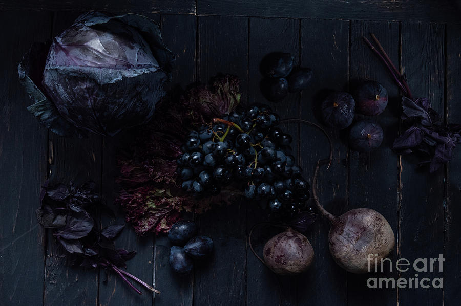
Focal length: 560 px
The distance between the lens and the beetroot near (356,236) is 789 mm.
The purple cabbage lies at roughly 701 mm from the camera.
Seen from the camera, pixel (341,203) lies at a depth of 850 mm.
